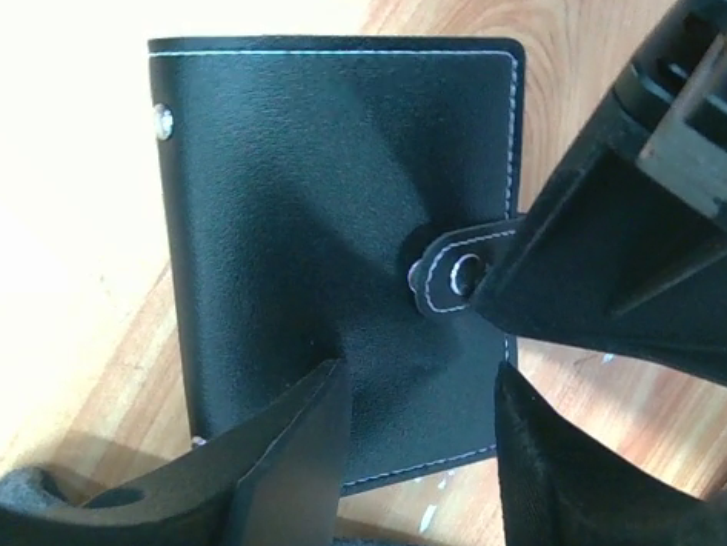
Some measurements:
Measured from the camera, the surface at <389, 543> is 185 mm away.
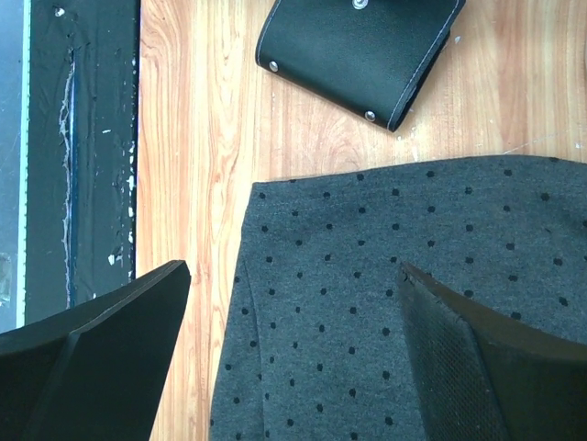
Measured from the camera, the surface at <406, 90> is 214 mm away.
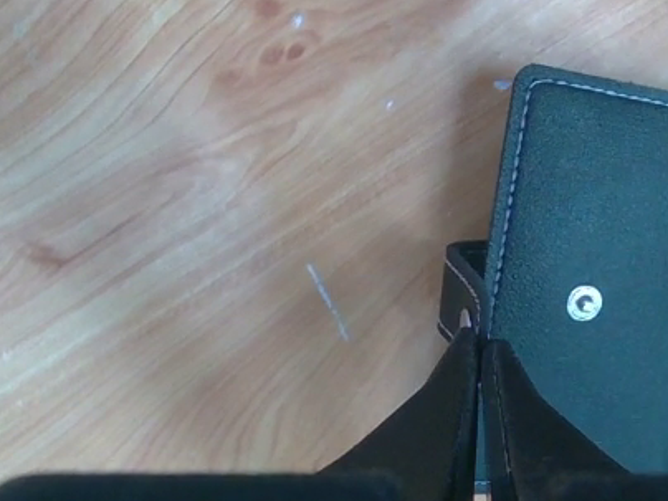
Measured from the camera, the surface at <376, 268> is 187 mm away.
